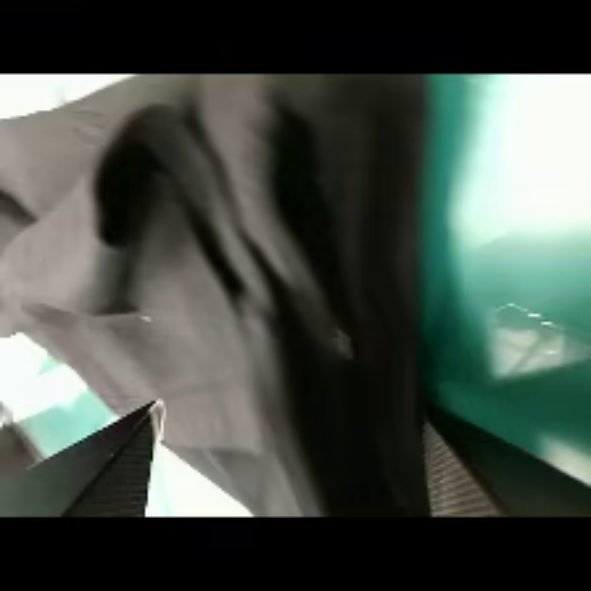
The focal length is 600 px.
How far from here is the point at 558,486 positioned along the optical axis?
11.0 cm

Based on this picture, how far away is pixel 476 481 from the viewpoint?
125 mm

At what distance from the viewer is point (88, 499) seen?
0.121m

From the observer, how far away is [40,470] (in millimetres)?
120

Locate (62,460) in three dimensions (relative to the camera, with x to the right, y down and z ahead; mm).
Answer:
(-40, 27, 125)

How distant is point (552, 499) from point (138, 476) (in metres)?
0.092

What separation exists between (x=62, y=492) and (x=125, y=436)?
29 mm

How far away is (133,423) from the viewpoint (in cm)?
15.0

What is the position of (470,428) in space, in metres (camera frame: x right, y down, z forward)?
(0.049, 0.023, 0.139)

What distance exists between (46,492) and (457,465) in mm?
87

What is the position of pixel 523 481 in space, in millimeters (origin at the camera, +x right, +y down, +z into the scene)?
(50, 29, 113)

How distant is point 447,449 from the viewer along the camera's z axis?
140 mm

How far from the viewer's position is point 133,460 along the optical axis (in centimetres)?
14.3

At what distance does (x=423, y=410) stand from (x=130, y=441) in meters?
0.073

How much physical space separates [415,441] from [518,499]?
0.047 m

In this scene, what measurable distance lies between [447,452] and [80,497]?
0.081 meters

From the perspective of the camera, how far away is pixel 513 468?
0.119 metres

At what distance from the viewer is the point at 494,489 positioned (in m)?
0.117
